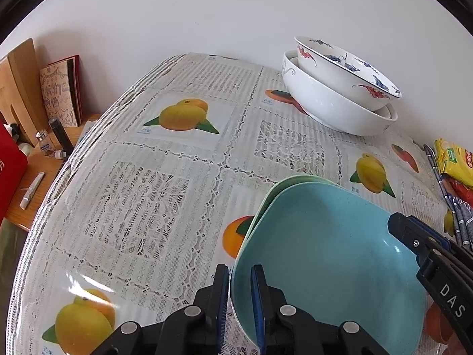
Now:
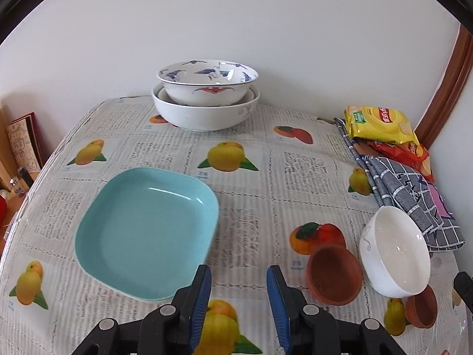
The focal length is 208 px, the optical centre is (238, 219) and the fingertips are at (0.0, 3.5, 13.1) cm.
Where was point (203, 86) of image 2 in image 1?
[370, 84]
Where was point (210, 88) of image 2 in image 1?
[375, 90]
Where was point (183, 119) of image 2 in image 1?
[327, 108]
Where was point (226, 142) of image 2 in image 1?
[367, 154]
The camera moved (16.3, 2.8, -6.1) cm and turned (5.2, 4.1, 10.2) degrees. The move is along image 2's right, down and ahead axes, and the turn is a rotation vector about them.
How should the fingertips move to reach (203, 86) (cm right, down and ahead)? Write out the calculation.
Same point in image 1: (370, 84)
Lens distortion: too large to triangulate
Depth ≈ 24.9 cm
Right of the camera ≈ -5.0 cm
Down from the camera ≈ -19.0 cm
From the fingertips = (right, down, depth) - fingertips = (-5.0, -19.0, 24.9) - (0.0, 3.5, 13.1) = (-5.0, -22.5, 11.8) cm
If I closed now, would that point be between the fingertips? no
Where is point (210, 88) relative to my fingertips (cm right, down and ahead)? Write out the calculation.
Same point in image 1: (375, 90)
Lens distortion: too large to triangulate
Depth ≈ 25.5 cm
Right of the camera ≈ -4.1 cm
Down from the camera ≈ -18.9 cm
From the fingertips = (right, down, depth) - fingertips = (-4.1, -18.9, 25.5) - (0.0, 3.5, 13.1) = (-4.1, -22.4, 12.4) cm
If I closed now, would that point be between the fingertips? no
